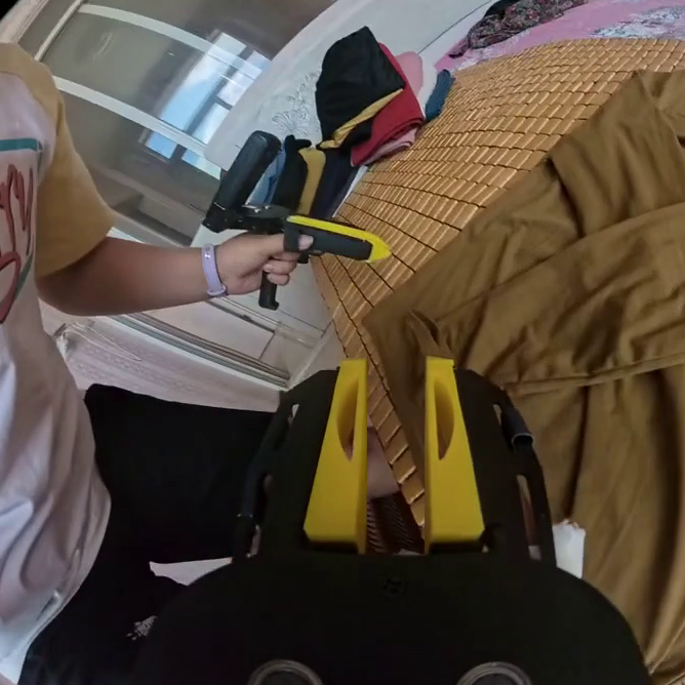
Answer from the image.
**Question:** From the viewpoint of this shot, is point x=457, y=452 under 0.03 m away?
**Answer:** Nope

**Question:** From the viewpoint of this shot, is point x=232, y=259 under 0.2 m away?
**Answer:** Nope

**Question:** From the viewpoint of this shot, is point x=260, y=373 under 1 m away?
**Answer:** Nope

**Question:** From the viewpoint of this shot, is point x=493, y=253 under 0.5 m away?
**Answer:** Yep

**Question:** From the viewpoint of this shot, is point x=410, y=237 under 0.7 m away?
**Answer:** Yep

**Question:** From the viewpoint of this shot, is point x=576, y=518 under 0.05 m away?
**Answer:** Nope

